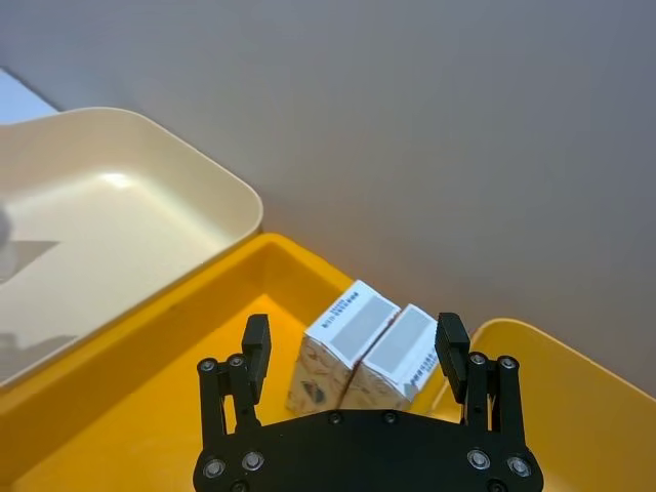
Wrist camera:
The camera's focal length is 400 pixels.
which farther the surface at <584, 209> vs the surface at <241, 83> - the surface at <241, 83>
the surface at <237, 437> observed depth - 4.6 inches
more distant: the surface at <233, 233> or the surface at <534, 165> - the surface at <233, 233>
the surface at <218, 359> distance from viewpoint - 12.7 inches
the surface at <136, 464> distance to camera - 10.2 inches
